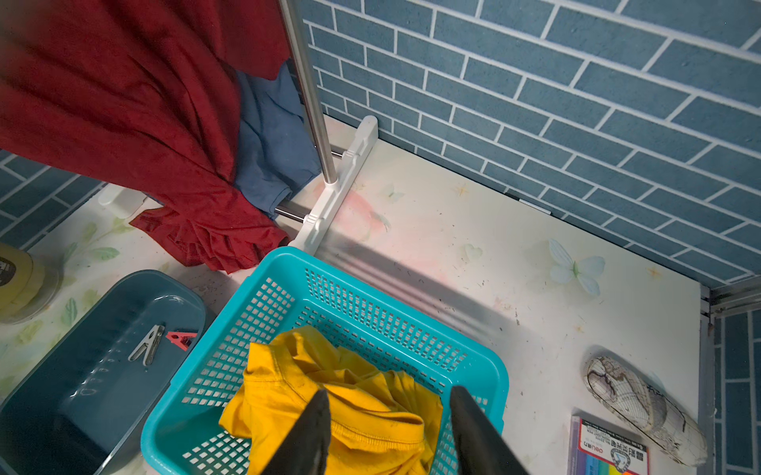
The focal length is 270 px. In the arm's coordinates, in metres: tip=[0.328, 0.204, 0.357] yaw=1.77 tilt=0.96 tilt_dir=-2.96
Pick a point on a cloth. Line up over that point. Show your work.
Cloth: at (384, 409)
Where the gripper would land: (381, 401)
Gap right in the image ≈ 0.004 m
Gap up in the image ≈ -0.008 m
Image right, in the arm's axes = (cos(yaw), sin(yaw)) = (cos(1.77), sin(1.77)) = (-0.198, 0.980)
Image up, in the arm's axes = (-sin(yaw), cos(yaw)) = (-0.980, -0.198)
Move = gap right * image right + gap up * image up = 0.004 * (-0.198, 0.980) + (-0.008) * (-0.980, -0.198) = (0.007, 0.006) m
New position = tip + move = (0.328, 0.204) + (0.007, 0.006) = (0.335, 0.210) m
Distance to move = sqrt(0.007^2 + 0.006^2) = 0.009 m
Lined up to begin with (within 0.02 m)? 0.009 < 0.02, so yes
